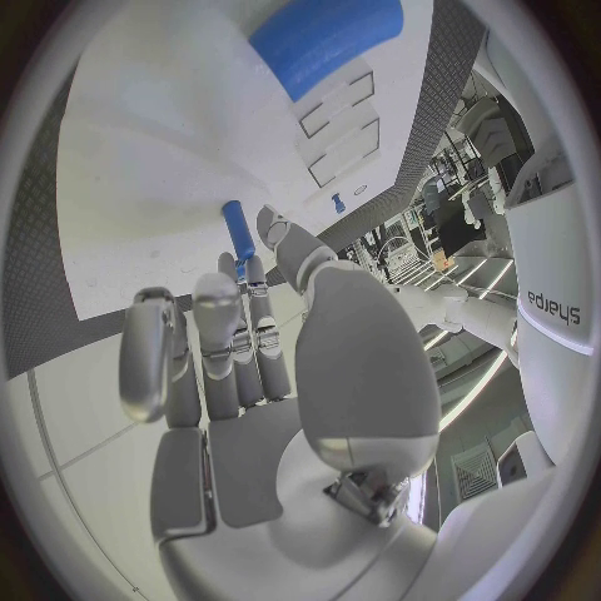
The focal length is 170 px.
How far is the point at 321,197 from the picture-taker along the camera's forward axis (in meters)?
0.21

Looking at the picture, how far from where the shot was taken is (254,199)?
157 millimetres

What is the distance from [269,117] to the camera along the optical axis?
0.283 feet

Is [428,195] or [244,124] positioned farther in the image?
[428,195]

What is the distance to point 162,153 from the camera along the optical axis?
0.07 metres

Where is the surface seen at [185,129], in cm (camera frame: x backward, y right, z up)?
(-6.6, -6.3, 7.9)

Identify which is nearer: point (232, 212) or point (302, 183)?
point (232, 212)

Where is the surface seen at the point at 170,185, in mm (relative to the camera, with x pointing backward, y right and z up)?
(-91, -89, 65)

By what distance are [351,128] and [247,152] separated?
82 millimetres

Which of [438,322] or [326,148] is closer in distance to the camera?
[326,148]

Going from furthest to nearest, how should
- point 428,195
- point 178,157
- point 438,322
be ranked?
point 428,195, point 438,322, point 178,157

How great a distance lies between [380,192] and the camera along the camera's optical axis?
28.4cm

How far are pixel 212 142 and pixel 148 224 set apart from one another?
7.8 cm

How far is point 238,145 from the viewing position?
9.6 centimetres

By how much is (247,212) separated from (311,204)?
9.2 centimetres

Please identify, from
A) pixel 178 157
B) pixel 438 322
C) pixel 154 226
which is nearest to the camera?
pixel 178 157

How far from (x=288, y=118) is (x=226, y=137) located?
44 millimetres

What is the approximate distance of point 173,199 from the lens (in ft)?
0.34

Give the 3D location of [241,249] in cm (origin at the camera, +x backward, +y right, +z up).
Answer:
(-12.5, -4.2, 3.1)

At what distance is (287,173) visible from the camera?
14.4cm

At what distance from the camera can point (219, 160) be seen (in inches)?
3.90

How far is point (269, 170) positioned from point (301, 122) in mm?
50

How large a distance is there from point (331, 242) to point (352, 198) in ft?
0.78
